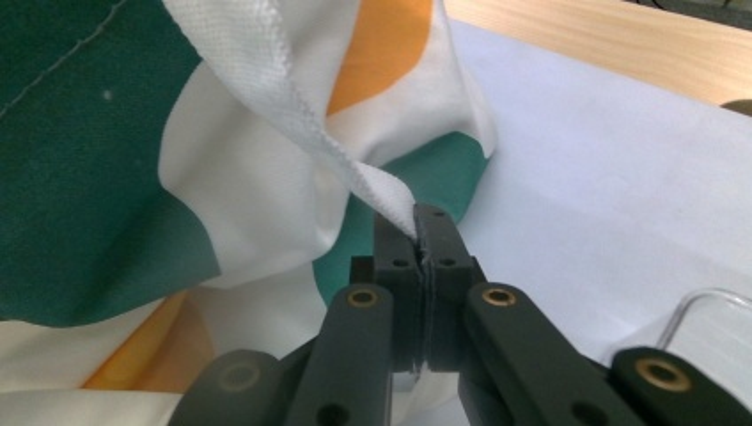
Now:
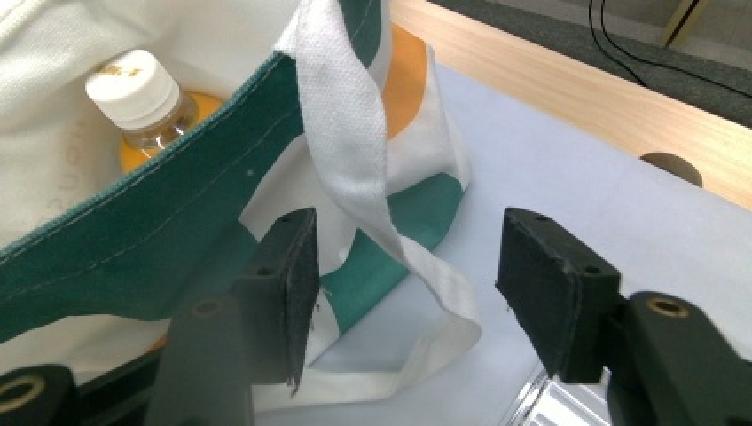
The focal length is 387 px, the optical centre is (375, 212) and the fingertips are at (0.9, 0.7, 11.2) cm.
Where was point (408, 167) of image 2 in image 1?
[410, 122]
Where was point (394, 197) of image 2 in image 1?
[396, 163]
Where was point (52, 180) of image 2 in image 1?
out of view
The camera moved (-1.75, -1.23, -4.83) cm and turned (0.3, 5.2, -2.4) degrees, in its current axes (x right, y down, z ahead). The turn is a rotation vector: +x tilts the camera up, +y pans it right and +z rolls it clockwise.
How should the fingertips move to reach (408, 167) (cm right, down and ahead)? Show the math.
In image 1: (410, 122)
Lens distortion: small
With the camera's turn undone = (410, 122) rotated by (-0.3, -5.2, 2.4) degrees = (378, 125)
Disparity in y = 125 - 167 = -42 px
Pixels from centre = 125 - 212 = -87 px
Depth = (focal length * move down - pixels from centre * move ahead) / disparity = (387 * (-1.23) - (-87) * (-4.83)) / (-42) = (-476.01 - 420.21) / (-42) = -896.22 / (-42) = 21.3 cm
Right of the camera = (x - centre x) * depth / focal length = (408 - 375) * 21.3 / 387 = 1.8 cm
Down from the camera = (y - centre y) * depth / focal length = (167 - 212) * 21.3 / 387 = -2.5 cm
Offset = (right, down, depth) - fingertips = (1.8, -2.5, 21.3) - (0.9, 0.7, 11.2) = (0.9, -3.2, 10.1) cm
Between the fingers? no
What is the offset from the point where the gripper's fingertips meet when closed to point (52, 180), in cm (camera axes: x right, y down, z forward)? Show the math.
In image 1: out of view, so can't triangulate
Depth ≈ 16.0 cm
Right of the camera = (x - centre x) * depth / focal length = (52 - 375) * 16.0 / 387 = -13.4 cm
Down from the camera = (y - centre y) * depth / focal length = (180 - 212) * 16.0 / 387 = -1.3 cm
Offset = (right, down, depth) - fingertips = (-13.4, -1.3, 16.0) - (0.9, 0.7, 11.2) = (-14.3, -2.0, 4.8) cm
Between the fingers? no
